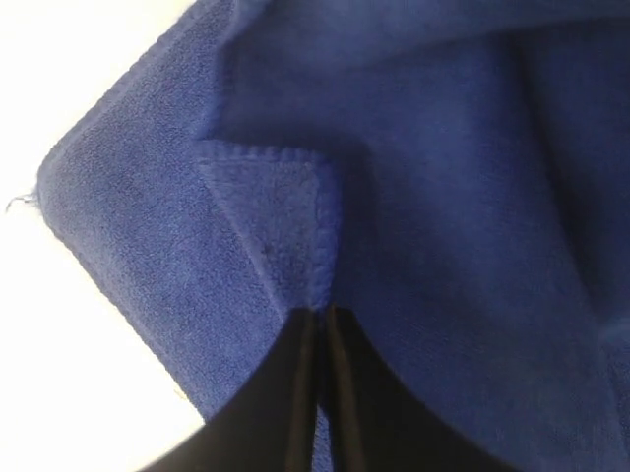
Prompt: Tell me the distance between the camera and the point at x=270, y=178.
Response: about 6.0 inches

Prompt: How far back from the lens is the point at x=371, y=154?
Response: about 6.0 inches

Prompt: Guess how far the point at x=316, y=378 is from the lens.
Response: about 4.0 inches

Prompt: Pick the nearer of the point at x=278, y=238 and the point at x=127, y=97.
Response: the point at x=278, y=238

